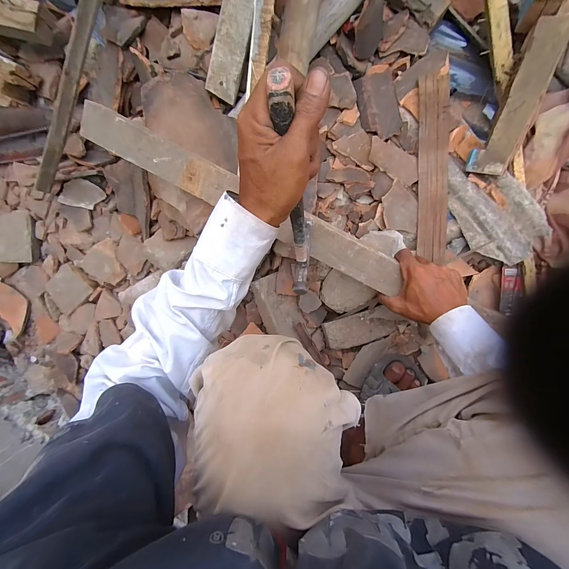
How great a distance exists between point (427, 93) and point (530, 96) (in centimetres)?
16.1

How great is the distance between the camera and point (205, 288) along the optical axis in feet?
0.874

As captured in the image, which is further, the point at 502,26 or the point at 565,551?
the point at 502,26

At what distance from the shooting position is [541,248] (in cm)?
52.0

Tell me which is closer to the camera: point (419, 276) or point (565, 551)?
point (565, 551)

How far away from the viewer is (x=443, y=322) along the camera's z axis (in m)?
0.393

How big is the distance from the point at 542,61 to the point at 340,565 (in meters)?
0.675

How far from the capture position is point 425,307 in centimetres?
41.6

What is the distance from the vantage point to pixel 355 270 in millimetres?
459

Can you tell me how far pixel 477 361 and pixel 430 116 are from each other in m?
0.450

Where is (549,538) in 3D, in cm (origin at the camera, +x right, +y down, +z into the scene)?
(19.0, 18.2, 19.8)

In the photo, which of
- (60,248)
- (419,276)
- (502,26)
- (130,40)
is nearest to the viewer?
(419,276)

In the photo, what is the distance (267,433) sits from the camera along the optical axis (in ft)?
0.592

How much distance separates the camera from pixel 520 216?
1.650 feet

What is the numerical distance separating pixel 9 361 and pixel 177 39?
1.033m

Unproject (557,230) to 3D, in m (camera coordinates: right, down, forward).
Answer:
(0.498, -0.099, 0.503)

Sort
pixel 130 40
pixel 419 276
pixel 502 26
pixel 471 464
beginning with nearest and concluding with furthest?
1. pixel 471 464
2. pixel 419 276
3. pixel 502 26
4. pixel 130 40

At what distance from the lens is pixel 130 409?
230 millimetres

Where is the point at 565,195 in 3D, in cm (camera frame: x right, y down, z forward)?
(50.0, -15.8, 49.0)

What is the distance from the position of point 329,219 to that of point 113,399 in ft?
1.544

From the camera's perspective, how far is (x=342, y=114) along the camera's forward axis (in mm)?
559

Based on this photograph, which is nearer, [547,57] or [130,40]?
[547,57]

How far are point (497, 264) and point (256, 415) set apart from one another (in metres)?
0.581
